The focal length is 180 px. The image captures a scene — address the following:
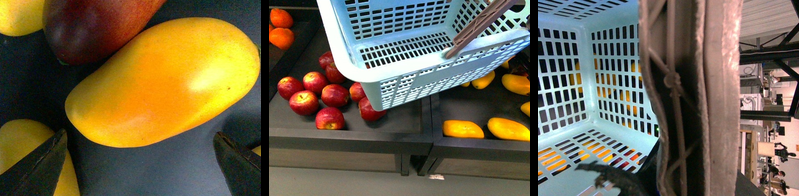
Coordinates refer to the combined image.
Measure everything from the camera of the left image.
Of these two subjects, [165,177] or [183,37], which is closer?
[183,37]

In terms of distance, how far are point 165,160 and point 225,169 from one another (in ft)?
0.179

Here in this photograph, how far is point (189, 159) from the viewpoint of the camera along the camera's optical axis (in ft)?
0.441

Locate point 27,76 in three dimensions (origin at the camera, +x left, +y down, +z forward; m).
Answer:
(0.095, -0.020, 0.160)

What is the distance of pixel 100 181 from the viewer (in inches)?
6.28

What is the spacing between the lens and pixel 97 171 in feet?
0.519

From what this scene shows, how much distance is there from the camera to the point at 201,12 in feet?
0.366

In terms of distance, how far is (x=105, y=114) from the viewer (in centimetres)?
9.9

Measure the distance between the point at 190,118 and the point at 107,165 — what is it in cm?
9.4

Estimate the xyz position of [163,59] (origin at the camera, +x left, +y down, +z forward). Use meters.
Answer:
(-0.016, -0.019, 0.087)

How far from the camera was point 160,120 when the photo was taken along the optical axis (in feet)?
0.300

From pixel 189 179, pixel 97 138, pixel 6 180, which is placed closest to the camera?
pixel 6 180

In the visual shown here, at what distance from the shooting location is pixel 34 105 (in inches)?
6.44

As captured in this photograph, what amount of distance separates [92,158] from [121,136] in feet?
0.232

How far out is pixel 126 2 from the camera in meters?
0.081

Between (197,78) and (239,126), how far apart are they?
0.202ft

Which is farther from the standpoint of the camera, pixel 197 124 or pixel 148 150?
pixel 148 150

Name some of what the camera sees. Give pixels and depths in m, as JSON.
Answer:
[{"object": "yellow-orange mango", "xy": [165, 81], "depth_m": 0.087}, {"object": "dark red fruit", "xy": [98, 18], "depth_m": 0.085}]
